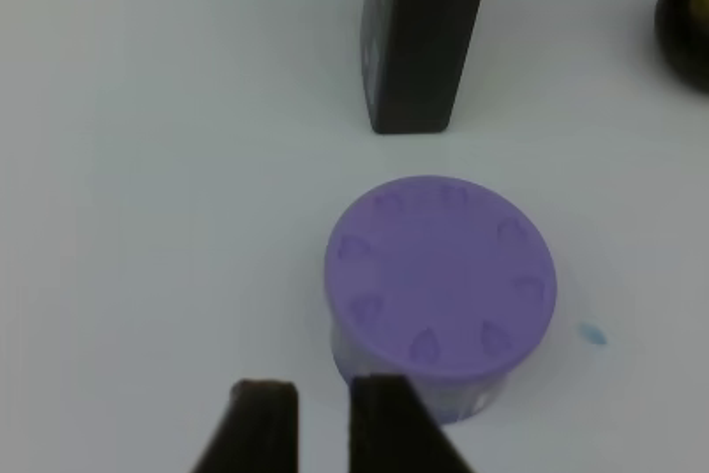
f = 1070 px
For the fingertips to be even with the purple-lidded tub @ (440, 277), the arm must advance 20.4cm.
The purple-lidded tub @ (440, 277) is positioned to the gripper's right.
